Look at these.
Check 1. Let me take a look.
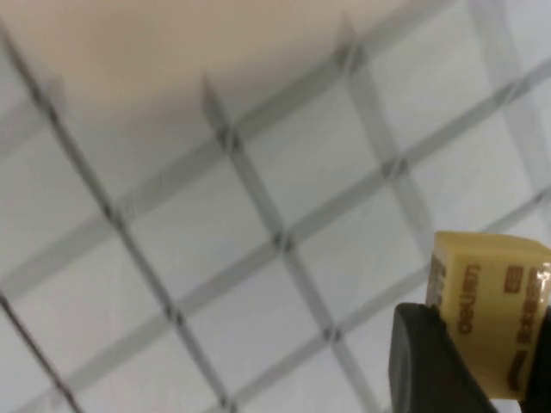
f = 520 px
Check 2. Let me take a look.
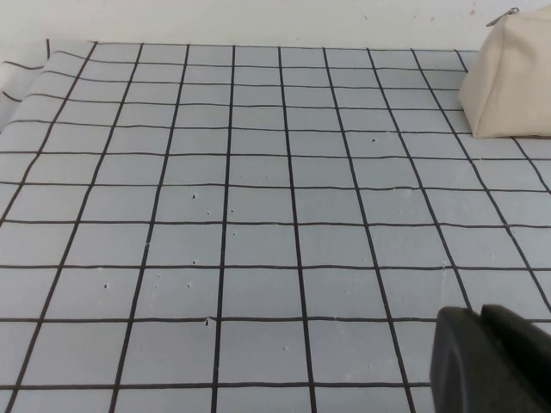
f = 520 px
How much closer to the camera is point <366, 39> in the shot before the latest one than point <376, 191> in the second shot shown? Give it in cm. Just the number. 19.6
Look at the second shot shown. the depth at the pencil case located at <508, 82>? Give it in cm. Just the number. 41.8
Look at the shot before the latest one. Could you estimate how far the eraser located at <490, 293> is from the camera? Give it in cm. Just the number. 10.3
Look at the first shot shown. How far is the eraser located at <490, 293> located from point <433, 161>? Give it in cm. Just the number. 11.4
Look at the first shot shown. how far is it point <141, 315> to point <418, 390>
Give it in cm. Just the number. 15.2
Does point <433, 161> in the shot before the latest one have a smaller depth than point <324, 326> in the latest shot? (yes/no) yes
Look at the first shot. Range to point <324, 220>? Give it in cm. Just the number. 20.9
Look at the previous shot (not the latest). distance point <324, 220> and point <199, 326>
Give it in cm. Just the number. 6.7
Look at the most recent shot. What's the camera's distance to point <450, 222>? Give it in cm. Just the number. 36.6
